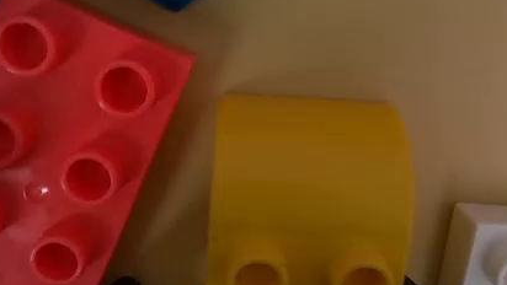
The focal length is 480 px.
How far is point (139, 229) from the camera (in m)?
0.10
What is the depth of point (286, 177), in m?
0.07
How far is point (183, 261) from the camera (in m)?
0.10
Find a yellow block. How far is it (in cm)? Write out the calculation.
Location: (314, 198)
Edges: (209, 252), (405, 261)
Size in pixels = sqrt((405 - 209)**2 + (261 - 252)**2) = 196 px
True size ~ 3.1 cm
Distance from the camera = focal length * true size / size in pixels = 480 * 3.1 / 196 = 7.6 cm
